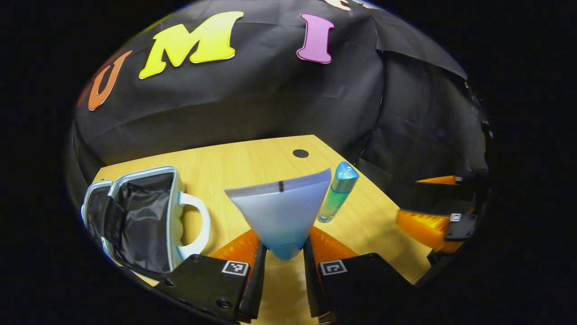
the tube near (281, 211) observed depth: 7 cm
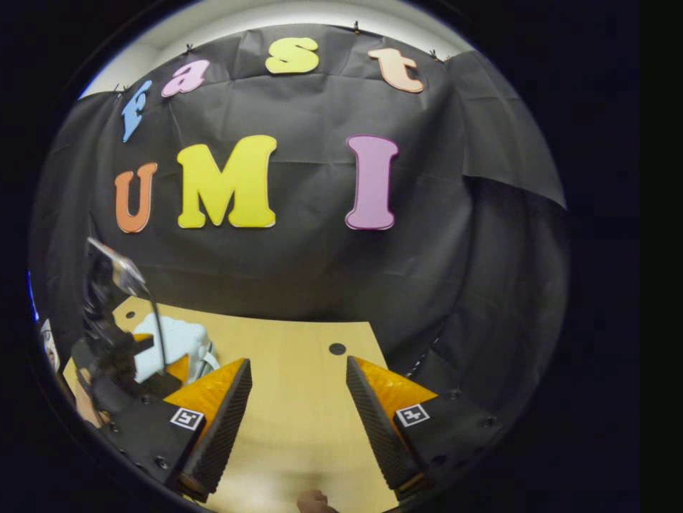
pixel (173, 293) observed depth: 70 cm
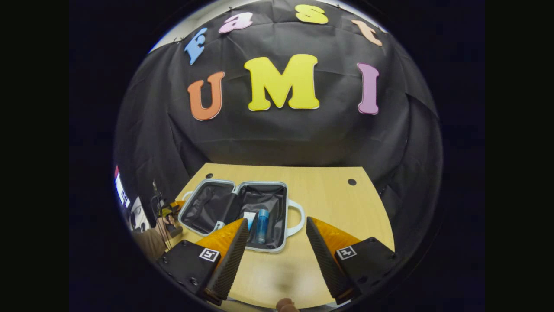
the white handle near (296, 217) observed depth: 50 cm
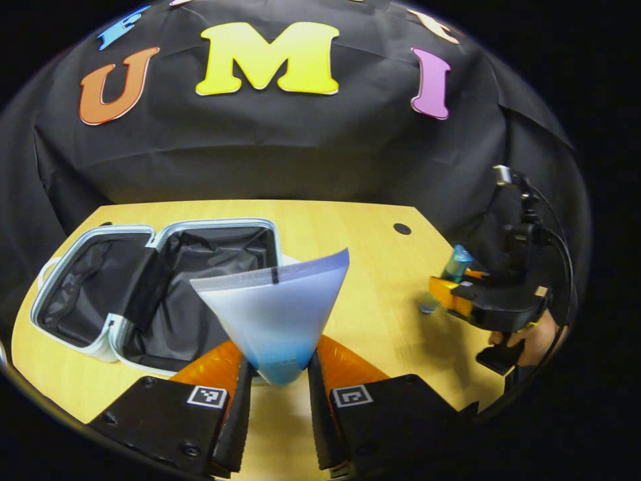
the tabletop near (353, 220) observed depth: 56 cm
